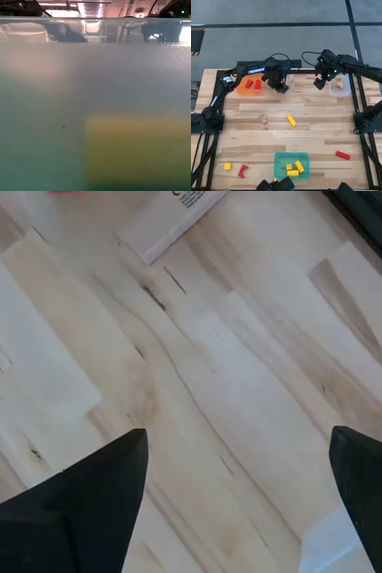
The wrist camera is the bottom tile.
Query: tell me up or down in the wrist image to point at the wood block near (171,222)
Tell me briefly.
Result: Up, in its own frame.
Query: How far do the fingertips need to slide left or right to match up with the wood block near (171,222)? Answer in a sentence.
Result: It's 1.5 inches left.
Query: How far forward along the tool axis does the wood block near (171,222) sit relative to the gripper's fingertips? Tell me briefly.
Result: Something like 7.4 inches.
